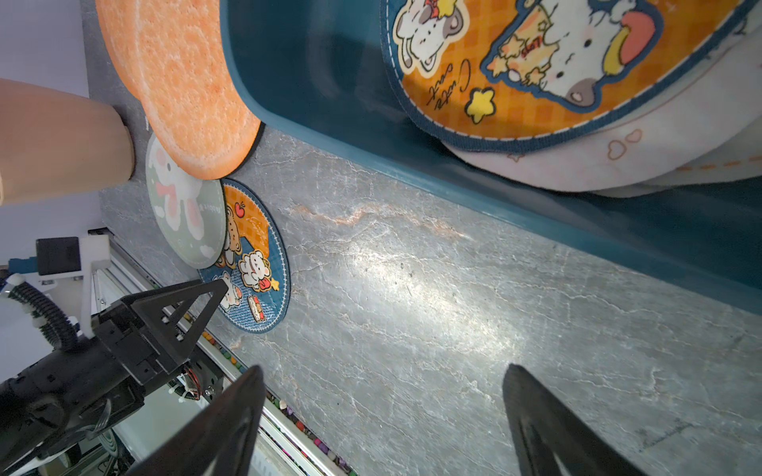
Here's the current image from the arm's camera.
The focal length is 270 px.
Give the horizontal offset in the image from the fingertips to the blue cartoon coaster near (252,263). Probably 0.148m left.
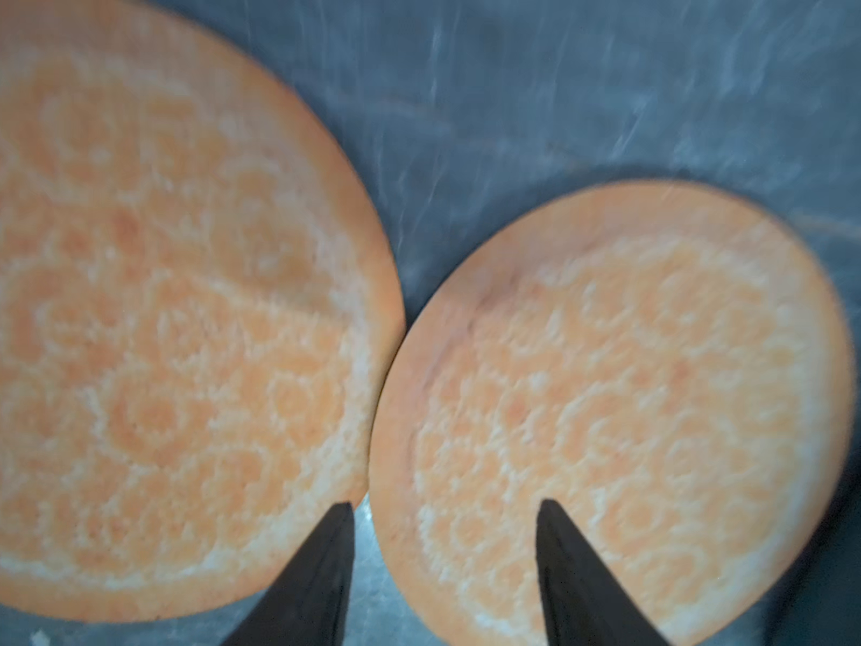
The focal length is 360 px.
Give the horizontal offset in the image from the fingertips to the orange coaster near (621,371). Probably 0.079m right.
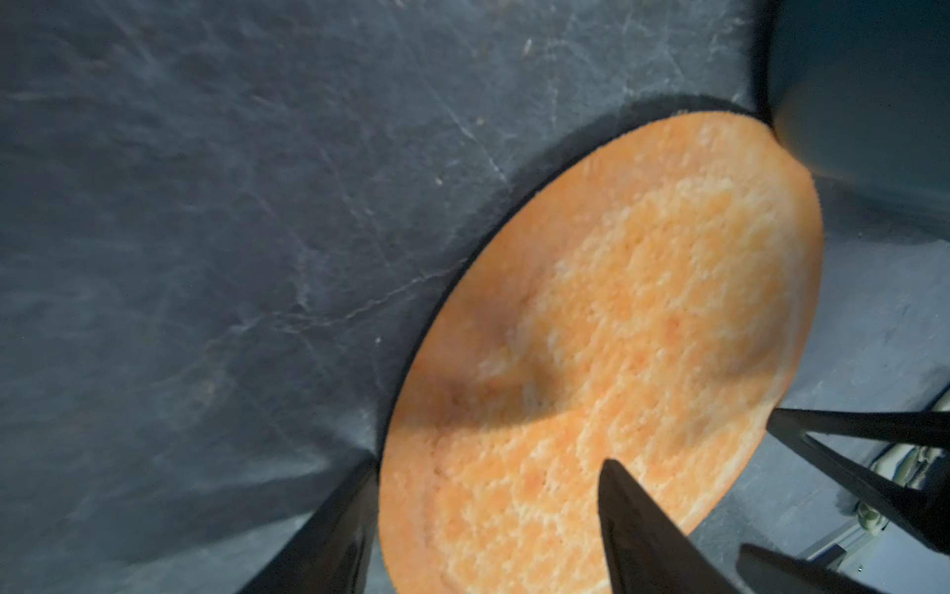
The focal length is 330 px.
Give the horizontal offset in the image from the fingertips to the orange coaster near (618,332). Probably 0.044m right.
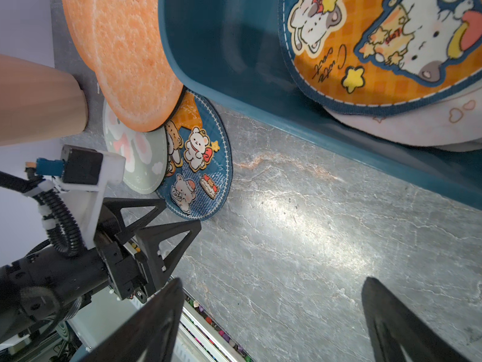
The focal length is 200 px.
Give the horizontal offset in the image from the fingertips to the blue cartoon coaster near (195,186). Probably 0.106m left.
